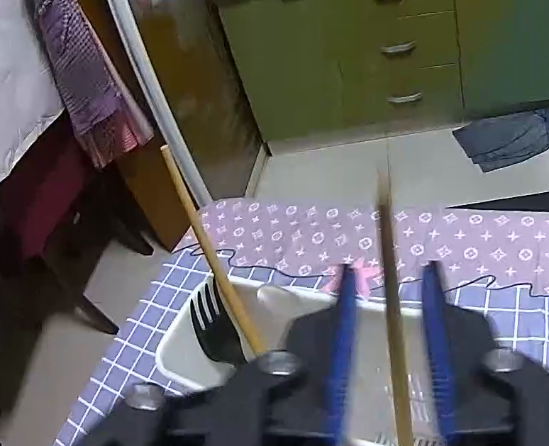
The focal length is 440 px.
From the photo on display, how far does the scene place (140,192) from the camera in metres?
1.51

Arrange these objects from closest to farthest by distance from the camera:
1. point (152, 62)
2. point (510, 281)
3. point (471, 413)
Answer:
point (471, 413)
point (510, 281)
point (152, 62)

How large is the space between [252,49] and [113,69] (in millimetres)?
658

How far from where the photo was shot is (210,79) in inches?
59.82

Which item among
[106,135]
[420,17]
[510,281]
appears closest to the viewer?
[510,281]

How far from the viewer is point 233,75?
1720 millimetres

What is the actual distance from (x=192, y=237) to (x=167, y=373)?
34.5 cm

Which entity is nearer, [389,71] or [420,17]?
[420,17]

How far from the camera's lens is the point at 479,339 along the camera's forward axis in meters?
0.09

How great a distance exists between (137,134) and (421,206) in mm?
989

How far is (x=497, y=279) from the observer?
1.135ft

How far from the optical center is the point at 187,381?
7.82 inches

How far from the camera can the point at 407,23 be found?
142.2cm

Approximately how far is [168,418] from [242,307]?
15.0cm

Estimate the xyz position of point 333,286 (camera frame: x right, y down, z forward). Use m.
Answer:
(0.053, 0.059, 0.406)

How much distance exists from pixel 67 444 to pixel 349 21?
1534mm

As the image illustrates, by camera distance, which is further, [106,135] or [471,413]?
[106,135]

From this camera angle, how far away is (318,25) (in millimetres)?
1501

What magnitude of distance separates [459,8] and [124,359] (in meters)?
1.52

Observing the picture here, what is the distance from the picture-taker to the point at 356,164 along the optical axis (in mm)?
1759

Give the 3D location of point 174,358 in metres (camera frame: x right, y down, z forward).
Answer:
(-0.053, 0.069, 0.213)

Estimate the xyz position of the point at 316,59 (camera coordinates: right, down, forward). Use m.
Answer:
(0.148, -0.630, 1.603)

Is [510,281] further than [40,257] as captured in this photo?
No
